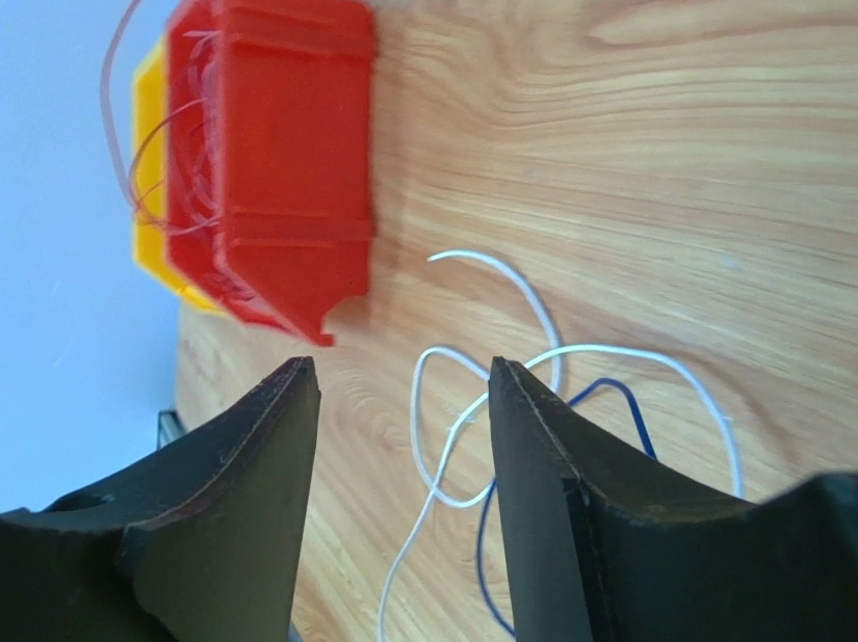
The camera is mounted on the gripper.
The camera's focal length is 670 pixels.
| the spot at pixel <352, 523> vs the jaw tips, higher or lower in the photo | Lower. |
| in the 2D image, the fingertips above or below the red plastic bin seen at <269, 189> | Below. |
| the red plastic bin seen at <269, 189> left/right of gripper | Left. |
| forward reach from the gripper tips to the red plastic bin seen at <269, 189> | 0.154 metres. |
